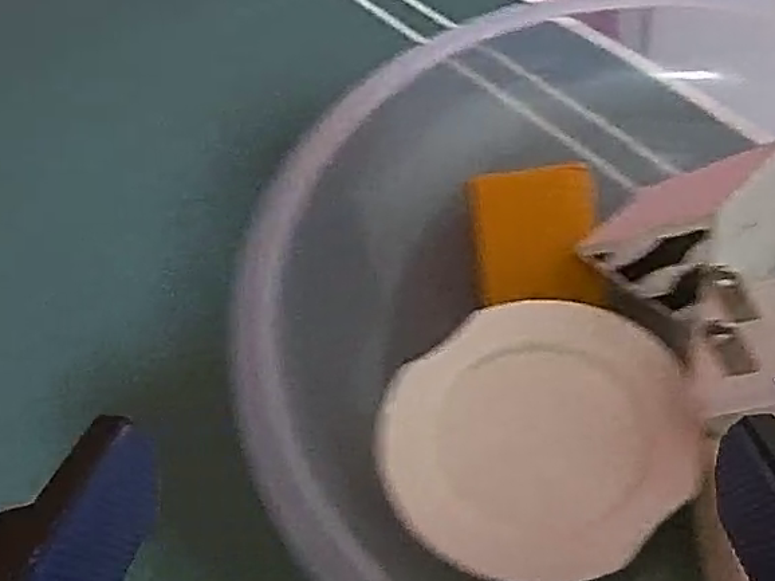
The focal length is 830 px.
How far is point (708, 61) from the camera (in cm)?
26.3
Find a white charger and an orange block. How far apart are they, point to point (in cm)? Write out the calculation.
White charger: pixel (772, 375), depth: about 14.3 cm
Orange block: pixel (530, 226), depth: about 20.5 cm
Offset across the image: about 4.7 cm
Depth offset = 20.5 - 14.3 = 6.2 cm
Straight-line distance = sqrt(offset across the image^2 + depth offset^2) = sqrt(4.7^2 + 6.2^2) = 7.8 cm
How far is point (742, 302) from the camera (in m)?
0.156
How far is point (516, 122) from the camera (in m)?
0.256
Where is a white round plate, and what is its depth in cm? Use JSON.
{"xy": [515, 462], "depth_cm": 16.2}
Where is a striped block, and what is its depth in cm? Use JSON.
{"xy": [649, 255], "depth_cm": 17.7}
